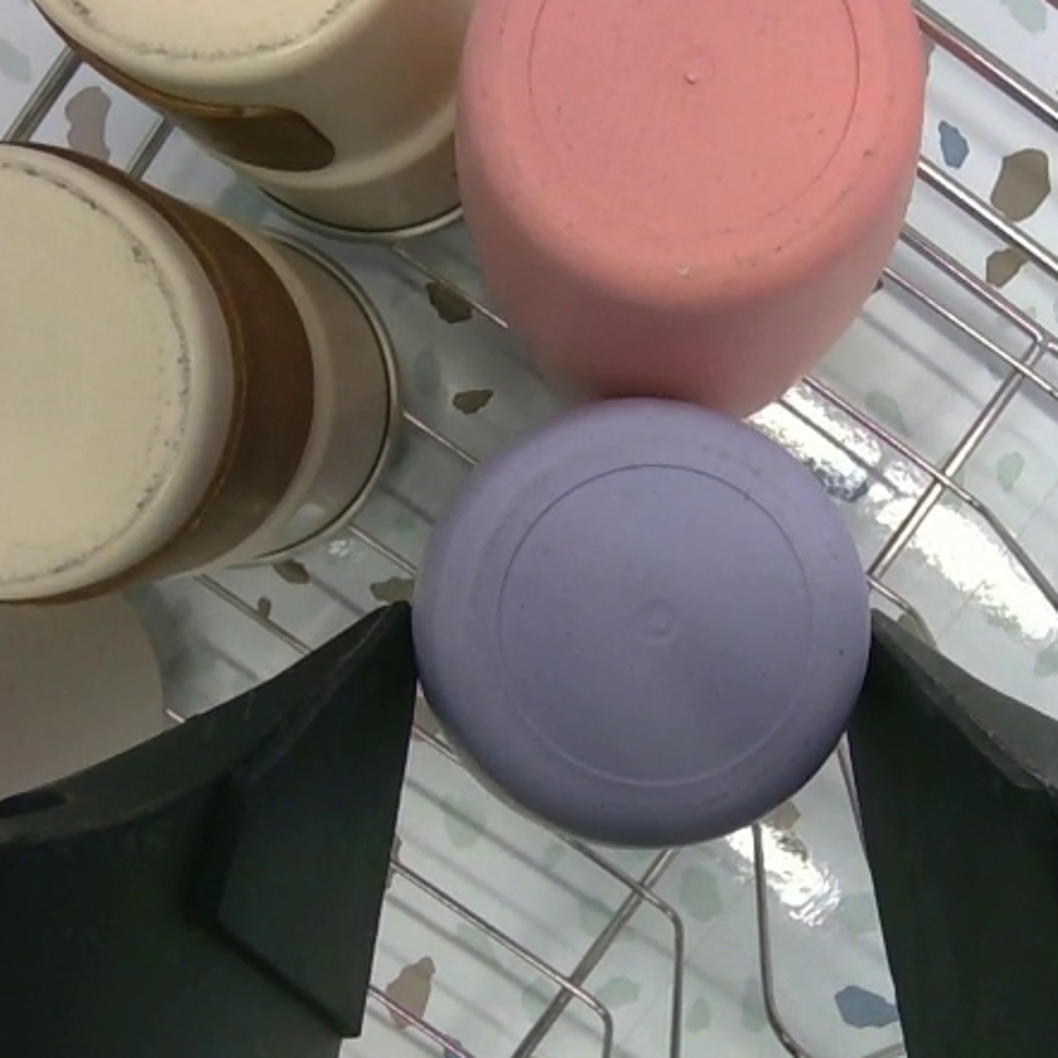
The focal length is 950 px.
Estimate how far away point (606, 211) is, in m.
0.10
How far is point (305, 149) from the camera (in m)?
0.15
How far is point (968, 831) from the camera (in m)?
0.09
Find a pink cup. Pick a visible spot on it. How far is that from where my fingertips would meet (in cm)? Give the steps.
Where the fingertips would meet: pixel (629, 633), depth ≈ 14.9 cm
Pink cup: pixel (692, 104), depth ≈ 10.3 cm
Ahead = object depth − fingertip depth = 10.3 − 14.9 = -4.6 cm
Right of the fingertips ≈ 0.7 cm
Down from the fingertips ≈ -6.4 cm
Total distance = √(ahead² + right² + down²) = √((-4.6)² + 0.7² + (-6.4)²) = 7.9 cm
